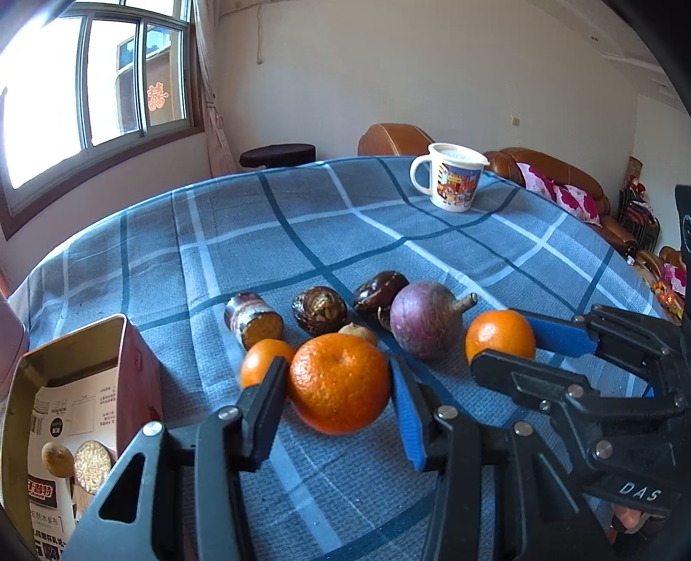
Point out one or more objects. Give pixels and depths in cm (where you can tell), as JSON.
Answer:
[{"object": "open pink tin box", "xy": [78, 389]}, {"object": "lid", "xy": [456, 153], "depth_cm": 36.1}, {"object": "blue checked tablecloth", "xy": [302, 225], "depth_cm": 31.7}, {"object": "small tan fruit", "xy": [357, 331]}, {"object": "stem", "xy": [466, 303], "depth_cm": 14.3}, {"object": "large orange mandarin", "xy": [339, 382], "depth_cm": 9.8}]

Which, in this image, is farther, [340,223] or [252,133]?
[252,133]

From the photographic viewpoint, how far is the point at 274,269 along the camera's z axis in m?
0.253

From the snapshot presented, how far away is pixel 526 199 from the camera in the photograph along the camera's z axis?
1.141ft

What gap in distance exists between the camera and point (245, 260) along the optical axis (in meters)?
0.260

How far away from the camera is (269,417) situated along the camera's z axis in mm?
82

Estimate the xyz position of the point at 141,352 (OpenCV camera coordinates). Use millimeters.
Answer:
(-130, 38, 137)

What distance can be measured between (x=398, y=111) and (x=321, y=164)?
2.158m

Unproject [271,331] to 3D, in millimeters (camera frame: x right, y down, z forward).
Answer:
(-44, 24, 169)

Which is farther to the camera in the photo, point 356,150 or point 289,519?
point 356,150

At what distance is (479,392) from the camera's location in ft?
0.485

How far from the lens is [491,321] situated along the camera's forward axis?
0.104 m

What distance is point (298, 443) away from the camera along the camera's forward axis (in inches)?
4.99

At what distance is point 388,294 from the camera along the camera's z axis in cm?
17.9

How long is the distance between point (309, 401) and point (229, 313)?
0.101m

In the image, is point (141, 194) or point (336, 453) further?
point (141, 194)

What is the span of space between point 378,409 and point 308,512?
6.7cm

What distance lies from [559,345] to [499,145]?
2892 mm
